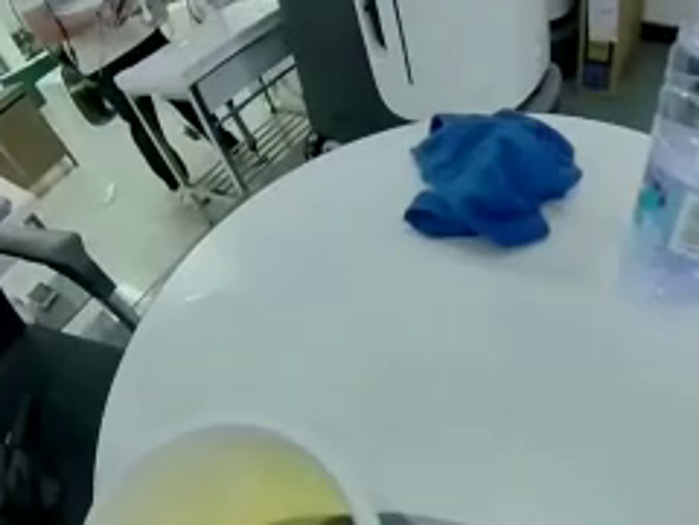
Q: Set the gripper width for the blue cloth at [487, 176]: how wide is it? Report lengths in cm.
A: 11.3 centimeters
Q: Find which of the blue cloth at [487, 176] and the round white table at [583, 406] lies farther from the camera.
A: The blue cloth
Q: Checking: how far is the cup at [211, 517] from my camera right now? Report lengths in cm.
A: 11.9 centimeters
